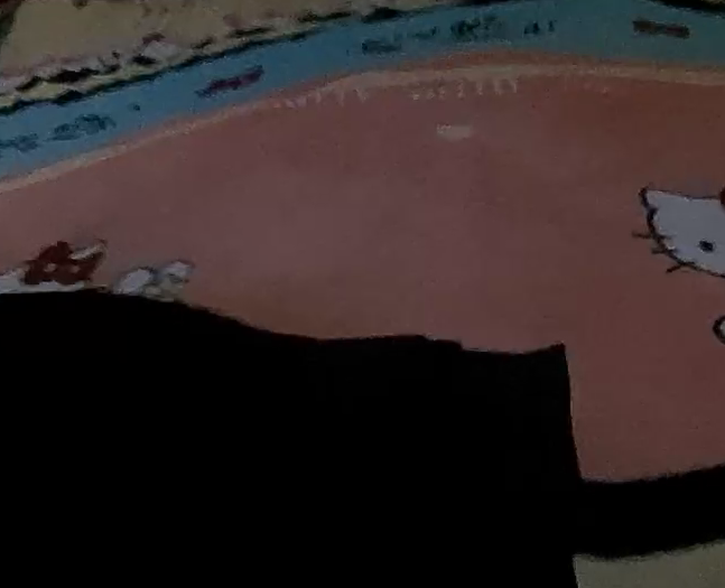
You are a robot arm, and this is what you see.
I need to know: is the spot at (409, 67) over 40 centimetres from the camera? yes
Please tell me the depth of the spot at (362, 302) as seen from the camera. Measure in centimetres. 41.3
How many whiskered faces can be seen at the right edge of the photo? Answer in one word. One
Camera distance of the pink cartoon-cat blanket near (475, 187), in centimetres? 51.3
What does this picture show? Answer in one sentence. A dim view of pink fabric printed with a white cartoon cat and a blue band, partly covered by a large black shape.
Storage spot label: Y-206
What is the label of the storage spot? Y-206
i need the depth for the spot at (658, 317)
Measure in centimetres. 36.2
